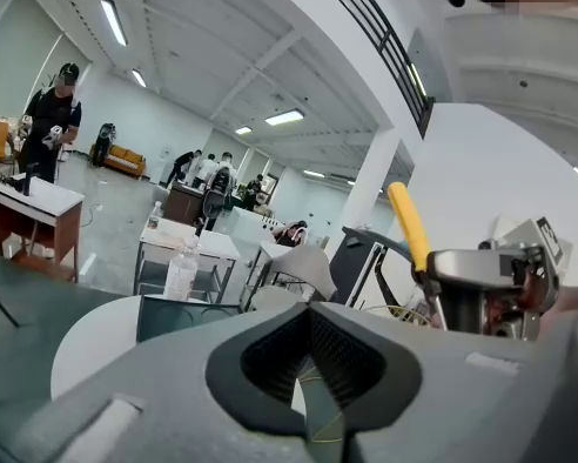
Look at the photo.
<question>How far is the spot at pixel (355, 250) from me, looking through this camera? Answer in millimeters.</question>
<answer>about 1319 millimeters</answer>
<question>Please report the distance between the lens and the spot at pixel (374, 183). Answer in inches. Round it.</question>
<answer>about 73 inches</answer>
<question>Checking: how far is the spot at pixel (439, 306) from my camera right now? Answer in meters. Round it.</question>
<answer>about 0.10 meters</answer>
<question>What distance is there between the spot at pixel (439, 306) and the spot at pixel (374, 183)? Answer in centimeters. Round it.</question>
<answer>about 206 centimeters</answer>
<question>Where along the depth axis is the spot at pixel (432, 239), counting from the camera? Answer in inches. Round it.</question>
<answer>about 73 inches</answer>
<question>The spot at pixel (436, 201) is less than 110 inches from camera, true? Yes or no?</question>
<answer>yes</answer>
